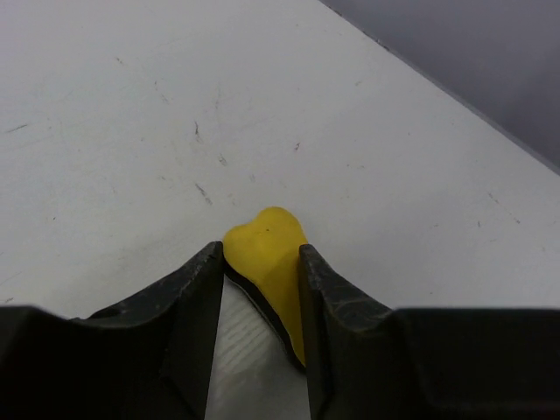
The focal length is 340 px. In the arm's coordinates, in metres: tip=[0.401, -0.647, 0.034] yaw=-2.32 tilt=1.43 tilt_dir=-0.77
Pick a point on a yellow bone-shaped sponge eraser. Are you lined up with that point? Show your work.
Yellow bone-shaped sponge eraser: at (261, 248)
Going straight down, the gripper lands at: (261, 251)
Error right in the image ≈ -0.001 m
Error up in the image ≈ -0.001 m
Image right, in the arm's axes = (cos(yaw), sin(yaw)) = (cos(-2.32), sin(-2.32)) = (-0.681, -0.732)
Image up, in the arm's axes = (-sin(yaw), cos(yaw)) = (0.732, -0.681)
Move = error right · image right + error up · image up = -0.001 · (-0.681, -0.732) + (-0.001) · (0.732, -0.681) = (0.000, 0.001) m
Target = tip + move = (0.401, -0.647) + (0.000, 0.001) = (0.401, -0.646) m
Length of the move = √(0.000² + 0.001²) = 0.001 m
Lined up (within 0.02 m)? 0.001 < 0.02, so yes
